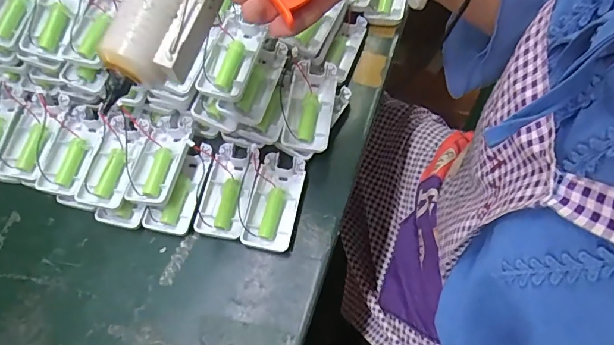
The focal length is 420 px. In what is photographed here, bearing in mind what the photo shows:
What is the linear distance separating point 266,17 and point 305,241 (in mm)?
214

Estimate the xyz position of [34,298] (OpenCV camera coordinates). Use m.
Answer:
(-0.247, 0.115, 0.381)

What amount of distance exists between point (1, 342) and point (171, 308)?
0.150 metres

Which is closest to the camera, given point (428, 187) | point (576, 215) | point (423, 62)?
point (576, 215)

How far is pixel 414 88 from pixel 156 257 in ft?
3.452

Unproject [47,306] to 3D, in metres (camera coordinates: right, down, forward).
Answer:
(-0.233, 0.121, 0.377)

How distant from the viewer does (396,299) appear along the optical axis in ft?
1.758

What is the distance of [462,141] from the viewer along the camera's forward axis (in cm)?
59.7

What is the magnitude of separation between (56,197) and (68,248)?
5.0 centimetres

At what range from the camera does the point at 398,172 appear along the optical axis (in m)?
0.630

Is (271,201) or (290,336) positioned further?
(271,201)

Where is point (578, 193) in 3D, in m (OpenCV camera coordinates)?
(0.136, 0.011, 0.210)

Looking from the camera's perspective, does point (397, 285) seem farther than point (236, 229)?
Yes

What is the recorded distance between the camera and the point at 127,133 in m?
0.420

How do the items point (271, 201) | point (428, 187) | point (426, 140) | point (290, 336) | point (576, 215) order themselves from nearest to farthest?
point (576, 215)
point (290, 336)
point (271, 201)
point (428, 187)
point (426, 140)

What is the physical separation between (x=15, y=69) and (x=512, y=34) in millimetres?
482

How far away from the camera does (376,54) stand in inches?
18.49

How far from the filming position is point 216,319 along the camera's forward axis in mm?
368

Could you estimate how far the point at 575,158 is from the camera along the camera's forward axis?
0.212 m

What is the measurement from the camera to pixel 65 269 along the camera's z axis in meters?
0.390

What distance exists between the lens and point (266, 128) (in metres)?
0.419

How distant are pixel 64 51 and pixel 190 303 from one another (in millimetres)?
265

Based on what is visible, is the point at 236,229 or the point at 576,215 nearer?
the point at 576,215
